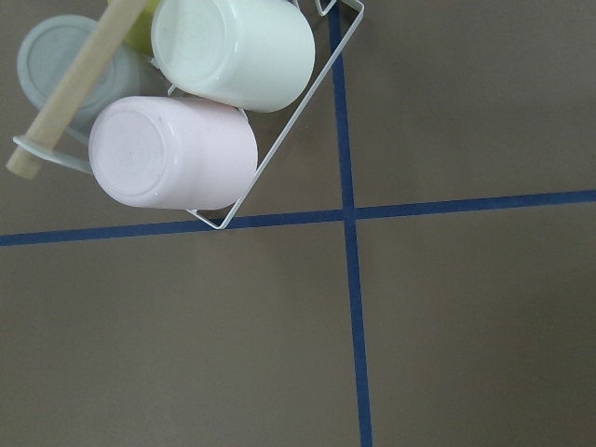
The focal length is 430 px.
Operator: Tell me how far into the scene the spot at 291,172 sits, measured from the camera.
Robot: Around 37.7 centimetres
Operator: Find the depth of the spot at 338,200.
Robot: Around 37.3 centimetres
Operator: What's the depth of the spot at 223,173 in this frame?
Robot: Around 25.7 centimetres
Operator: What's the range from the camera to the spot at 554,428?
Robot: Around 35.4 centimetres
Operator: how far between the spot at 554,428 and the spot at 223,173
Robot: Around 33.7 centimetres
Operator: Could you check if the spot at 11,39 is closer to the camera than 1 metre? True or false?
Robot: True
